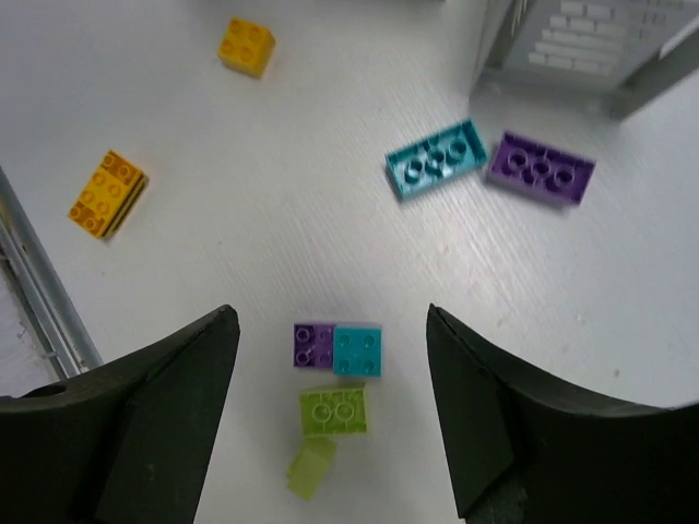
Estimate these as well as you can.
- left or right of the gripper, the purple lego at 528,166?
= right
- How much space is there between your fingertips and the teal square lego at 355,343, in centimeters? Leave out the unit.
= 13.6
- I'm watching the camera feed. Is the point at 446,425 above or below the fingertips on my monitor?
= below
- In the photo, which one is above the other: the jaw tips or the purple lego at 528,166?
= the purple lego at 528,166
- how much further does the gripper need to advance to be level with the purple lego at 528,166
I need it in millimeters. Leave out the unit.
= 157
